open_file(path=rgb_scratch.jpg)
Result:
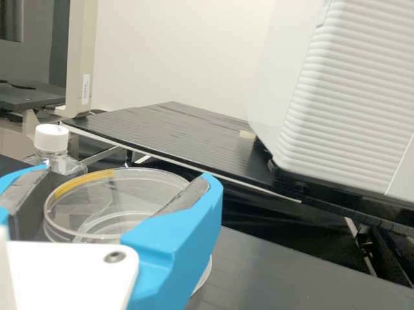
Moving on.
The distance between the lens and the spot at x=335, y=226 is 75.6 cm.
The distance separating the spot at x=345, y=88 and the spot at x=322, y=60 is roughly 4.0 cm.
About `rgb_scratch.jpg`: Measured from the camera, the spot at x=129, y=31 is 109.0 cm away.
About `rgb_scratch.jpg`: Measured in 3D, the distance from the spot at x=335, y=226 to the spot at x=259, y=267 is 59.9 cm.
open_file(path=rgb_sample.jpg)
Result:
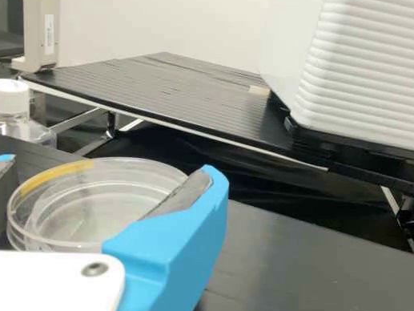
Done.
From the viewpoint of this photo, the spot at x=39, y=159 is 29.5 cm away.
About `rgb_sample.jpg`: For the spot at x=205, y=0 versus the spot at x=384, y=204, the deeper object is the spot at x=205, y=0.
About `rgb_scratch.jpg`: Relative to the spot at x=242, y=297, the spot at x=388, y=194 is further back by 14.1 cm.
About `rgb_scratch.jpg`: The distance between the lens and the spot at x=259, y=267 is 24.0 cm.
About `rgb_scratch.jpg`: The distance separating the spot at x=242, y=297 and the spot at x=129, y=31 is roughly 109.2 cm.
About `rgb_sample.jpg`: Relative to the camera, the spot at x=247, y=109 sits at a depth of 56.2 cm.
